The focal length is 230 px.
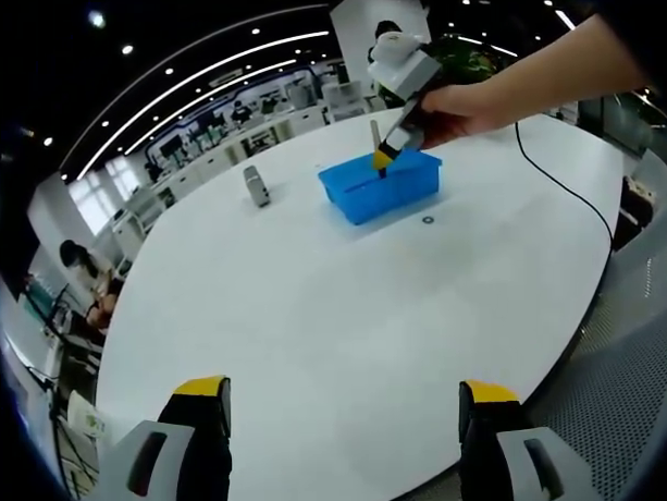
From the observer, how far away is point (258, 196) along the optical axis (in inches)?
17.30

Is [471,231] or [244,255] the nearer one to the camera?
[471,231]

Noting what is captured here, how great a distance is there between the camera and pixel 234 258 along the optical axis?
0.345m

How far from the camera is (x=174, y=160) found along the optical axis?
12.978ft

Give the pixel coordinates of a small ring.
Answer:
(429, 218)

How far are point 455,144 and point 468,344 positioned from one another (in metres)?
0.508

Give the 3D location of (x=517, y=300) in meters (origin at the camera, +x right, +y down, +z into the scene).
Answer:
(0.175, 0.043, 0.163)

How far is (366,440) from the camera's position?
0.123 m

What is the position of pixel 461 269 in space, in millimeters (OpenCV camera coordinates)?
(132, 18, 210)

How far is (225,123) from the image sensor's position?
166.22 inches

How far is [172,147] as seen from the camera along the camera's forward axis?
379.0cm

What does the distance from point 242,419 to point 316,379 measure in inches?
3.30

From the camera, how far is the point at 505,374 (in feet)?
0.401

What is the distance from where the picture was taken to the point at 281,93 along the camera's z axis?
14.330 ft

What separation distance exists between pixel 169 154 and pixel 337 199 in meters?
5.503

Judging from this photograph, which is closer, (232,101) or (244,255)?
(244,255)

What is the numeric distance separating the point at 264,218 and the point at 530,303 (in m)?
0.422

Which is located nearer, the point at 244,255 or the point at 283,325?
the point at 283,325

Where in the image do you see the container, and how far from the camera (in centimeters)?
(367, 208), 30.0 centimeters
